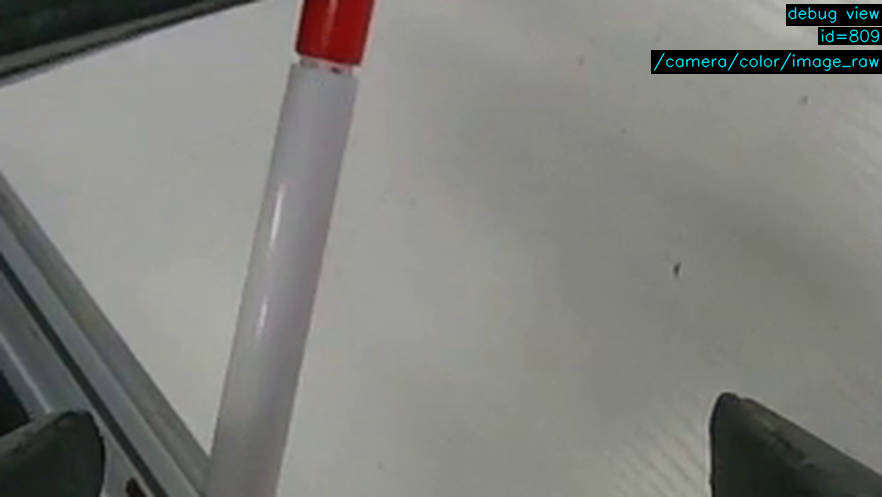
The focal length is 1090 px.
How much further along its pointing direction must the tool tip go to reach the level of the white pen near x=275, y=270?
About 10 millimetres.

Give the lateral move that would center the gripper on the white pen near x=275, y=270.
Left 15 millimetres.

